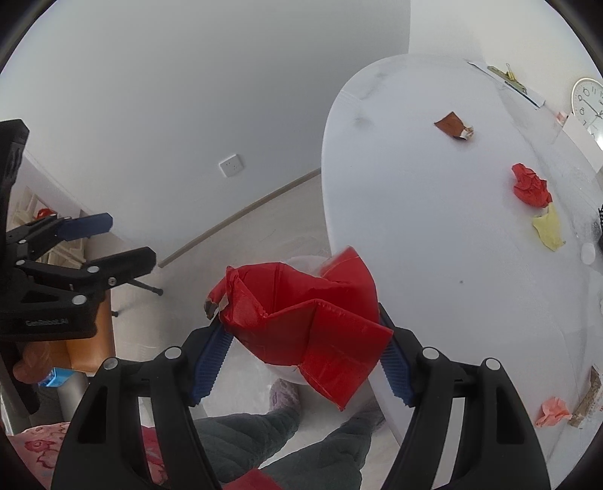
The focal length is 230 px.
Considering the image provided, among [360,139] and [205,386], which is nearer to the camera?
[205,386]

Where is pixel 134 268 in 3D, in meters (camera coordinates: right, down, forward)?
(-0.099, 0.012, 0.113)

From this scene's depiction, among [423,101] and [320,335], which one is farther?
[423,101]

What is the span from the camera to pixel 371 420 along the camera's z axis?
0.66 meters

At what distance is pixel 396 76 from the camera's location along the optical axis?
0.38 m

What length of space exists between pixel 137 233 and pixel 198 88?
708 millimetres

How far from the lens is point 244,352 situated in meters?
0.91

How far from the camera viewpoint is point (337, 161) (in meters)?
0.28

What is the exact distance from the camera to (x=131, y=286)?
3.719ft

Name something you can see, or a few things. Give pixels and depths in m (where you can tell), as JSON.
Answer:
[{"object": "large crumpled red paper", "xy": [302, 313], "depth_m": 0.086}, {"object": "pink scrap", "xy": [553, 411]}]

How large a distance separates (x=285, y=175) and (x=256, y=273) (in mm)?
1108

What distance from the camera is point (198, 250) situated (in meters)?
1.16

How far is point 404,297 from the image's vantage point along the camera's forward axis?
19.8 cm

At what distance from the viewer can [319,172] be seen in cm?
124.4

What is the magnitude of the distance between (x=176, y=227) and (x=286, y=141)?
66.9 centimetres

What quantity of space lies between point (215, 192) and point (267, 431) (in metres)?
0.96

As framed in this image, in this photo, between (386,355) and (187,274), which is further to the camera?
(187,274)

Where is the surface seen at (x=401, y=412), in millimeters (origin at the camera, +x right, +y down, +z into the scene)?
(89, 145, 153)
